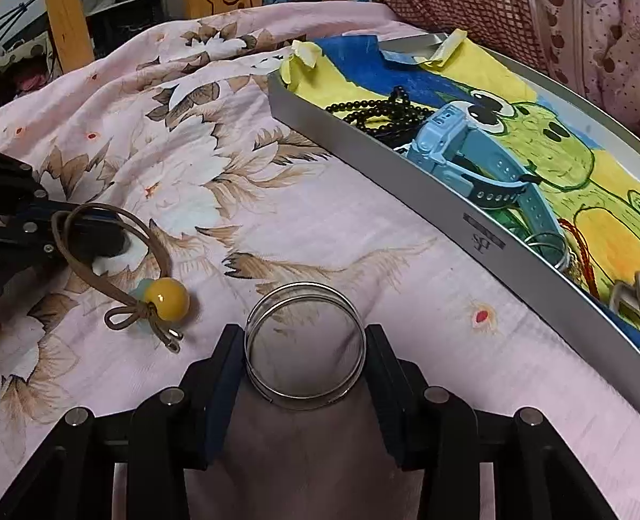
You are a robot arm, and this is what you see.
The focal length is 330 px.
How much larger is the depth of the spot at column 237, row 73 than that of the spot at column 44, row 288? Use a full sentence.

With the spot at column 44, row 288 set to zero depth, the spot at column 237, row 73 sits at 4.9 inches.

Depth of the spot at column 402, row 149 from the viewer? Use a full sentence.

Looking through the camera, the spot at column 402, row 149 is about 7.3 inches away.

Can you estimate how far the spot at column 310, row 417 is from the spot at column 270, row 449? Use a full sentence.

The spot at column 270, row 449 and the spot at column 310, row 417 sit about 0.7 inches from each other.

What's the length of the vector from the spot at column 402, row 149 to the spot at column 563, row 101? Use a full sentence.

The 3D distance between the spot at column 402, row 149 and the spot at column 563, row 101 comes to 8.8 inches.

i need the depth for the spot at column 208, row 241
Use a full sentence.

Relative to the camera, the spot at column 208, row 241 sits at a depth of 5.8 inches.

is the spot at column 563, row 101 more distant from the lens than the spot at column 310, row 417
Return a boolean.

True

Quick one: depth of the spot at column 270, row 449? Use a full sentence.

The camera is separated from the spot at column 270, row 449 by 3.8 inches.

how far is it the spot at column 208, row 241 to the spot at column 237, row 73
Use a full sentence.

The spot at column 208, row 241 and the spot at column 237, row 73 sit about 7.4 inches from each other.

